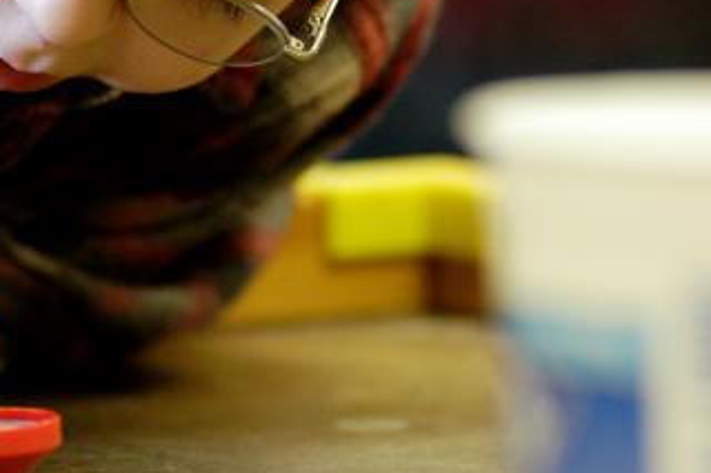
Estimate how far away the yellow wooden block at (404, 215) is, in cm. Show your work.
Edge pixels: (297, 192), (488, 195)
Physical span ≈ 5.3 cm
Span in pixels = √((488 − 297)² + (195 − 192)²) = 191 px
Focal length ≈ 4160 px
Depth = focal length × physical span / span in pixels = 4160 × 5.3 / 191 = 115.4 cm
